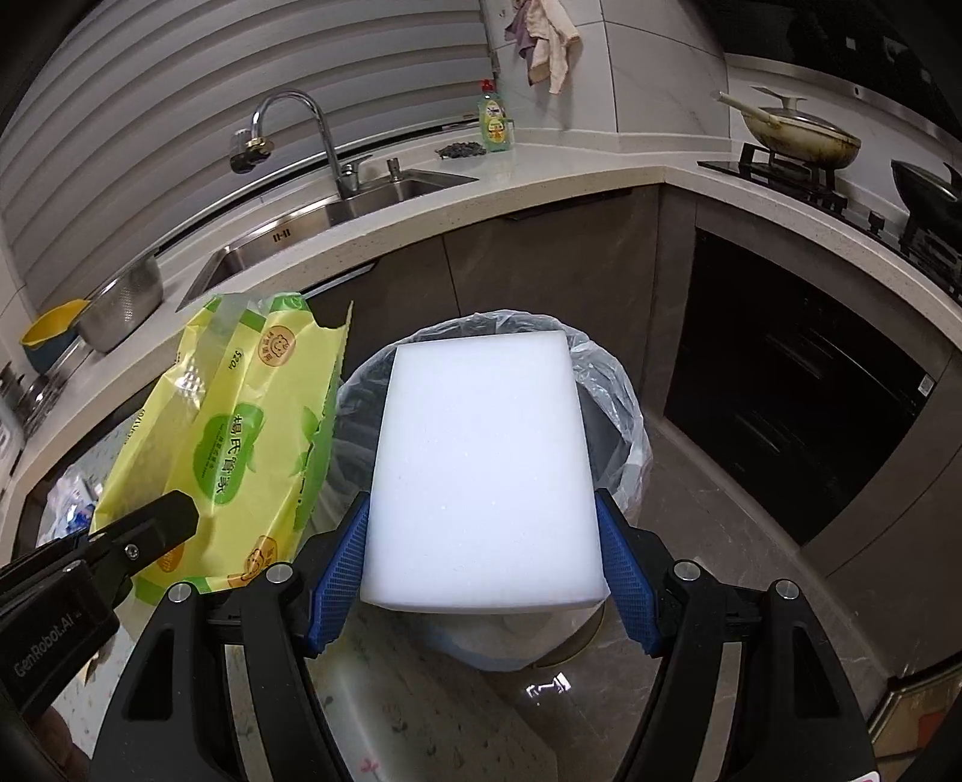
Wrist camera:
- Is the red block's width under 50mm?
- I can't spot any red block.
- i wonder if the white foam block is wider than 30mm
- Yes
